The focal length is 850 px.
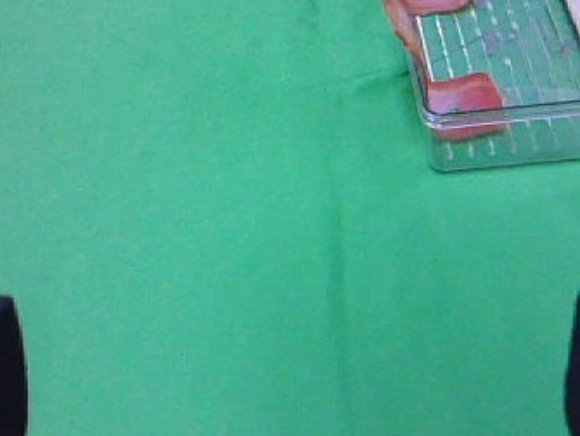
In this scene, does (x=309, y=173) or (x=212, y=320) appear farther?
(x=309, y=173)

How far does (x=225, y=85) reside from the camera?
489 millimetres

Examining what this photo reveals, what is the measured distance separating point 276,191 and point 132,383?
119mm

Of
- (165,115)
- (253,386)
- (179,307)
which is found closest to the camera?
(253,386)

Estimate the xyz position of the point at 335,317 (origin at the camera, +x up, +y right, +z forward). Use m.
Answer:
(-0.045, 0.021, 0.398)

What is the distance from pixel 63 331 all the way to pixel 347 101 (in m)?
0.19

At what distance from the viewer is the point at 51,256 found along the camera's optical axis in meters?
0.43

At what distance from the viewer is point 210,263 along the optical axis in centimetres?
42.1

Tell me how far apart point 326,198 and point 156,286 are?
0.10 metres

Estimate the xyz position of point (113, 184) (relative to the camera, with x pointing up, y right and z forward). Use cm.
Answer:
(1.8, -9.4, 45.5)

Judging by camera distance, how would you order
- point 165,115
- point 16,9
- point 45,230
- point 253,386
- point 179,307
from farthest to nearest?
point 16,9, point 165,115, point 45,230, point 179,307, point 253,386

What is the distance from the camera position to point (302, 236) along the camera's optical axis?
16.74 inches

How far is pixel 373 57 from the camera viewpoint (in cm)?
49.1

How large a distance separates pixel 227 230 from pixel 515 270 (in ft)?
0.46

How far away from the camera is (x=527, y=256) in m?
0.41

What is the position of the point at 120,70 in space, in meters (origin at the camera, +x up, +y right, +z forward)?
(0.088, -0.101, 0.504)

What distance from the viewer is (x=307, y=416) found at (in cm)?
37.4

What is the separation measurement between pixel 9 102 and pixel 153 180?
0.363 ft

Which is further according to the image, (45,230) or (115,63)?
(115,63)

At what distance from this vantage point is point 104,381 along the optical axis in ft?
1.28

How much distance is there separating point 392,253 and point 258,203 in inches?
2.90

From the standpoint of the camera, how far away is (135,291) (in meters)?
0.42

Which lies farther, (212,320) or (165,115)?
(165,115)
